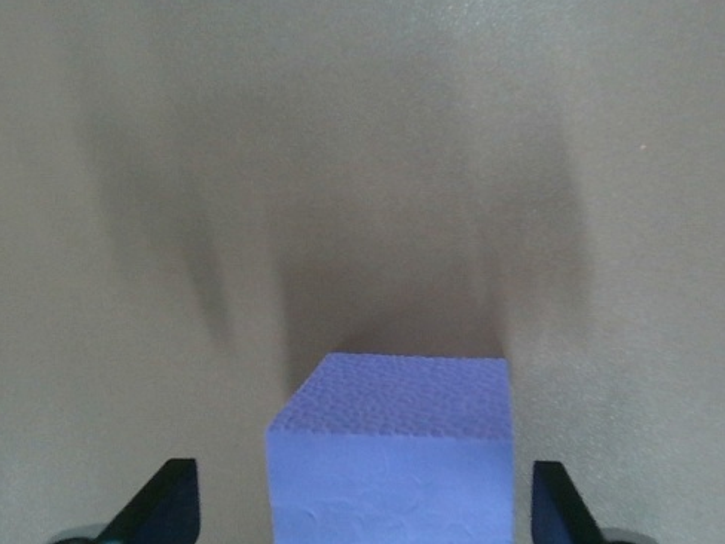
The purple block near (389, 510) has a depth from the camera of 13.7 cm.
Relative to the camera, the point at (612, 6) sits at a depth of 16.1 cm.
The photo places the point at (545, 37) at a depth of 16.7 cm.
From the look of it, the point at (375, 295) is 19.1 cm from the camera.
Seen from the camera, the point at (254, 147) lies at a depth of 19.1 cm.
